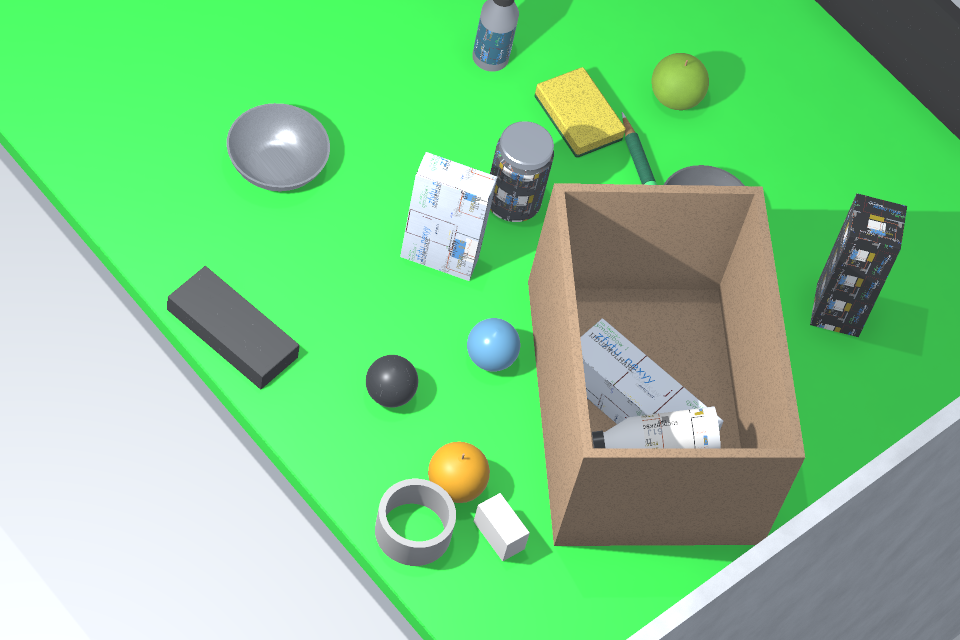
The marker located at <638, 154> is at a depth of 3.48 m.
The distance between the lens and the surface at <841, 393> is 3.34 m.
In camera coordinates, the surface at <731, 333> has a depth of 3.33 m.
